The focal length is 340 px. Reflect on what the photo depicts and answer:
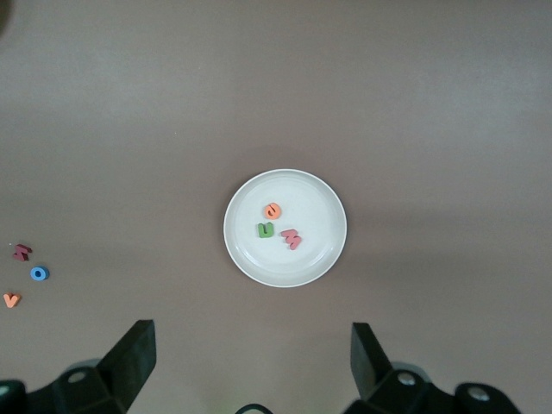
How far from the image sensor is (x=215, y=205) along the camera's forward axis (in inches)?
21.80

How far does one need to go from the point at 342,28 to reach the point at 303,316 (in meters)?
0.48

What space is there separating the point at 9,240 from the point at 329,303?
55.8cm

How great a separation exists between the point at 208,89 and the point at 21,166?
0.33 metres

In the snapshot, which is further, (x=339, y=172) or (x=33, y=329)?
(x=33, y=329)

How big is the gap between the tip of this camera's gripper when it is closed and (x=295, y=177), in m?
0.39

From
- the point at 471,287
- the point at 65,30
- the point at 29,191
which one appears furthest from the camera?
the point at 471,287

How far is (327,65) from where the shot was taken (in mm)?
512

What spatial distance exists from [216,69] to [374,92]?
9.80 inches

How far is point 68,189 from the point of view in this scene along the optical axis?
0.54 meters

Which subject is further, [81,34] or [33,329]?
[33,329]

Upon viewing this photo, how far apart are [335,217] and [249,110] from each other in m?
0.22

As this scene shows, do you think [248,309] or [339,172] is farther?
[248,309]

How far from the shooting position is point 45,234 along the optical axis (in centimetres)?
55.7

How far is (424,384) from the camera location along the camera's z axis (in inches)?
4.02

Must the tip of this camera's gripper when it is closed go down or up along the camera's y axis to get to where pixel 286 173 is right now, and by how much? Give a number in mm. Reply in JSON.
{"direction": "up", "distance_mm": 114}

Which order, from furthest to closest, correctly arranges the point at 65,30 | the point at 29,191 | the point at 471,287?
the point at 471,287 > the point at 29,191 > the point at 65,30

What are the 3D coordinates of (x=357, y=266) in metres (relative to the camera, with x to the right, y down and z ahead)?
(0.138, 0.102, 0.580)

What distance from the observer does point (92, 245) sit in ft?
1.85

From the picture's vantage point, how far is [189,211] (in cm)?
55.5

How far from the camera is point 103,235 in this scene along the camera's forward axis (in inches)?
22.03

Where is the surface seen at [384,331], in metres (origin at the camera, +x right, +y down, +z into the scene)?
(0.193, 0.225, 0.606)

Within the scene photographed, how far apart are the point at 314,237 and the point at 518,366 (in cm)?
46.9

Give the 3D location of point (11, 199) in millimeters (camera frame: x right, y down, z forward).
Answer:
(-439, -14, 544)

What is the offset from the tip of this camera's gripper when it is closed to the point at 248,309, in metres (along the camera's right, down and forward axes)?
(-0.041, 0.120, 0.429)

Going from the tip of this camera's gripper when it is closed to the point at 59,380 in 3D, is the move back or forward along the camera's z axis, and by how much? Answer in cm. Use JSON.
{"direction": "back", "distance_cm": 5.9}

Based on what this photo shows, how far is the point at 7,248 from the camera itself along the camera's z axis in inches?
22.08
